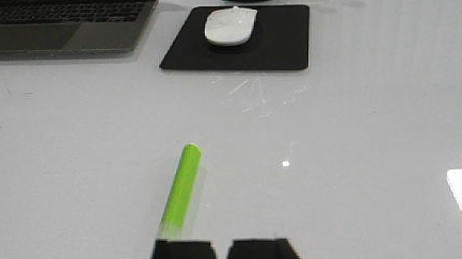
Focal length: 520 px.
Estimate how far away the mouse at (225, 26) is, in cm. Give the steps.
True span: about 5.7 cm
Edges: (205, 26), (253, 26)
Span in the image = 253 - 205 = 48 px
Distance from the camera = focal length * true span / span in the image = 520 * 5.7 / 48 = 61.8 cm
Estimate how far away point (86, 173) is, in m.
0.42
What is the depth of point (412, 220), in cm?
35.3
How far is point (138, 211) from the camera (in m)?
0.38
